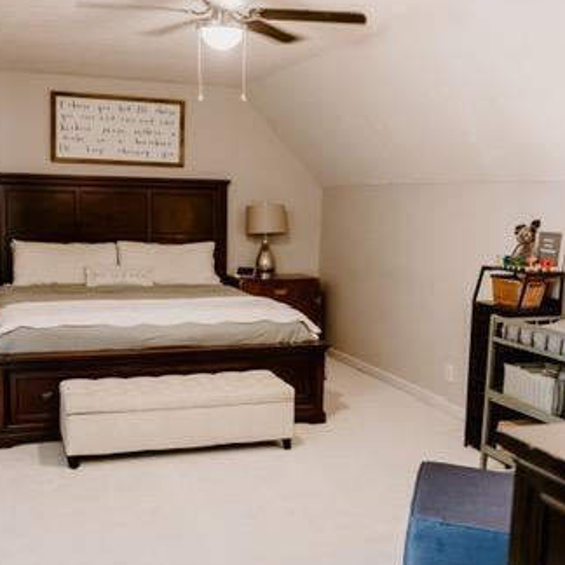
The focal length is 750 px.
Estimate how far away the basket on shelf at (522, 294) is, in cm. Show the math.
Edge pixels: (491, 289), (546, 292)
Physical span: about 29.1 cm
Span in pixels = sqrt((546 - 491)^2 + (292 - 289)^2) = 55 px
Depth = focal length * physical span / span in pixels = 750 * 29.1 / 55 = 396.8 cm
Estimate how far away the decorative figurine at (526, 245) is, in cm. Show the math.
Edge pixels: (533, 219), (524, 265)
Physical span: about 26.1 cm
Span in pixels = sqrt((533 - 524)^2 + (265 - 219)^2) = 47 px
Depth = focal length * physical span / span in pixels = 750 * 26.1 / 47 = 416.5 cm
